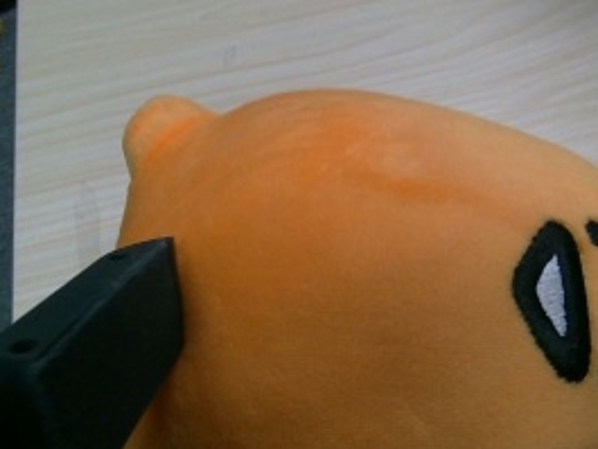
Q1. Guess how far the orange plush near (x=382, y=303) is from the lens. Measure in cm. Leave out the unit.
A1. 8.7

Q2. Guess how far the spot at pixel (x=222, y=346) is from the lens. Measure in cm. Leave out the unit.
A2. 9.2

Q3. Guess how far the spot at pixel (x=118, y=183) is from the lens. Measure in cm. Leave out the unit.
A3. 24.1

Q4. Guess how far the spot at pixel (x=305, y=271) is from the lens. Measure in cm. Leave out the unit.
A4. 9.1

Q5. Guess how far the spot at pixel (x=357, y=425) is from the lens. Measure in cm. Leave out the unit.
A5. 8.4

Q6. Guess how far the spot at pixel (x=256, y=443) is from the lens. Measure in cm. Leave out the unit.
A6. 8.7

